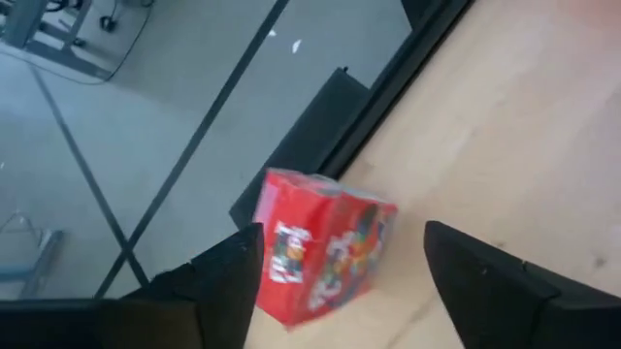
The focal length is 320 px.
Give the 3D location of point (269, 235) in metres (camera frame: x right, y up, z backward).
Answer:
(-0.021, -0.028, -0.151)

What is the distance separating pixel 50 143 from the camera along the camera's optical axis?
8.043ft

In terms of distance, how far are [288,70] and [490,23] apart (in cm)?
123.4

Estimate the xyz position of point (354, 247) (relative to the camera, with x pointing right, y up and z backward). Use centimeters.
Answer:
(2.3, -3.9, -17.3)

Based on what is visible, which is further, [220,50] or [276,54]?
[220,50]

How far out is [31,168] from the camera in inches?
100.63

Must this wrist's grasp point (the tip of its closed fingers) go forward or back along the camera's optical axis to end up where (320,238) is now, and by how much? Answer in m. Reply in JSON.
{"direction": "forward", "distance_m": 0.032}

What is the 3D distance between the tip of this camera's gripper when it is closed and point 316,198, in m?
0.036

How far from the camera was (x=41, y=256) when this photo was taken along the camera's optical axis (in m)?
2.158

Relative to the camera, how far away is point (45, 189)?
2.394 m

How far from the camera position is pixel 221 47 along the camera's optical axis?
1.624 metres

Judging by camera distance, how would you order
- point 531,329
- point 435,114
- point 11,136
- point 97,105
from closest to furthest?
point 531,329 → point 435,114 → point 97,105 → point 11,136

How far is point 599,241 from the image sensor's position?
0.185 m

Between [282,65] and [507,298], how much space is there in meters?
1.449

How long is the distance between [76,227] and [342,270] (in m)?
2.538

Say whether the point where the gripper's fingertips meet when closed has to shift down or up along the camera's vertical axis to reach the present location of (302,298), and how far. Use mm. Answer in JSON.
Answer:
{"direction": "down", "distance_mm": 36}

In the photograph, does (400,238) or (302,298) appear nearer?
(302,298)

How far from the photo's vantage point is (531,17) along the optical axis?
8.55 inches

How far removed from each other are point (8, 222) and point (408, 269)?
357.3 cm

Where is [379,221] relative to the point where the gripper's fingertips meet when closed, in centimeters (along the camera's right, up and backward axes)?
(3.4, -1.0, -9.6)

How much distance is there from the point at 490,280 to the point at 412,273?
171 mm

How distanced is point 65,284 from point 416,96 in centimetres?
262.1

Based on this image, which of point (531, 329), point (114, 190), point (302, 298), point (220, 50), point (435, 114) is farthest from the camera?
point (114, 190)

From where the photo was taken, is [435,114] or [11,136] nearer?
[435,114]

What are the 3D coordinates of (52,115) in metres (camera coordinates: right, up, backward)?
(-2.091, 0.497, -2.498)

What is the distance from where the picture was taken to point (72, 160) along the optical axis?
224.7cm

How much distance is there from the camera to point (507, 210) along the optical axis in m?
0.209
